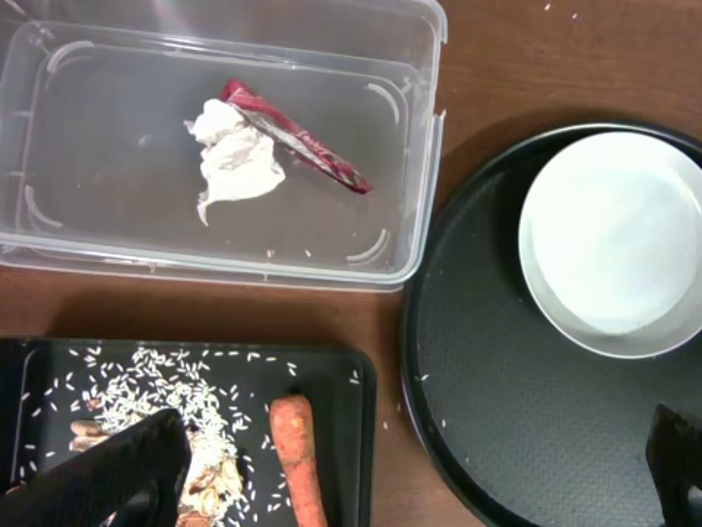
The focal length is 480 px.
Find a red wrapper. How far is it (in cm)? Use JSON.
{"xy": [297, 139], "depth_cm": 34.6}
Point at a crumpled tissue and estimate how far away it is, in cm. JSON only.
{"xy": [236, 158], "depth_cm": 34.5}
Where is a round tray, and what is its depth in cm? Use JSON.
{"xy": [540, 425], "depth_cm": 38.7}
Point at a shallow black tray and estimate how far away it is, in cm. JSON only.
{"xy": [13, 365], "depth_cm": 33.5}
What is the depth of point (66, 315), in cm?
35.4
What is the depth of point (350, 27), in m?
0.345
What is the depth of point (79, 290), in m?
0.357
